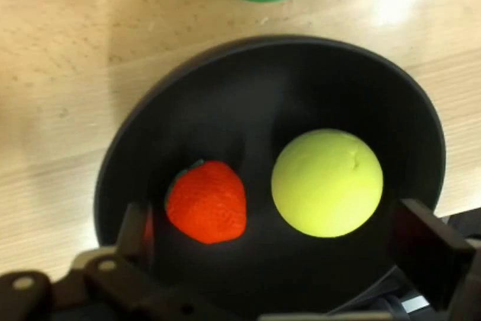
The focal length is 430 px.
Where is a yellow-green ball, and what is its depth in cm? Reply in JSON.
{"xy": [327, 180], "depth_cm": 21.3}
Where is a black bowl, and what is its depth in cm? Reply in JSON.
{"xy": [271, 88], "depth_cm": 23.5}
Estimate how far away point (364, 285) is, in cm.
26.5
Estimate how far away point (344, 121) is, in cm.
24.0
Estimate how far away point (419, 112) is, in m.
0.20
